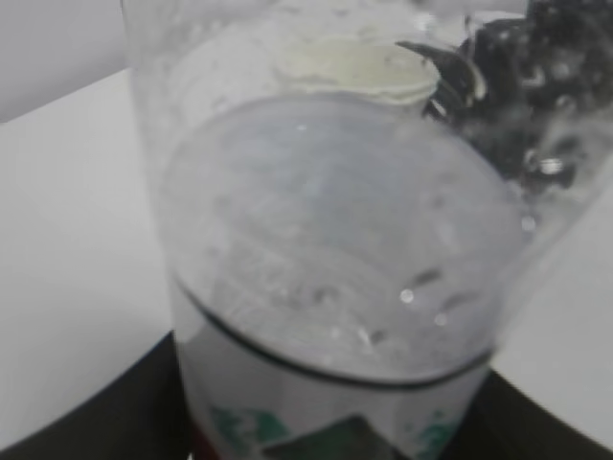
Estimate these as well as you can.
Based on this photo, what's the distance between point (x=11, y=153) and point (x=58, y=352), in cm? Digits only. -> 17.9
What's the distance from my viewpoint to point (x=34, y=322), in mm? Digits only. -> 212
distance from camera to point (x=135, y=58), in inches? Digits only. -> 15.6
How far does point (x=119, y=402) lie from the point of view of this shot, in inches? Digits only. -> 3.1
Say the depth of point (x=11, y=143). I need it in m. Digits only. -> 0.327
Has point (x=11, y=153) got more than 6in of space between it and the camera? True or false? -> true
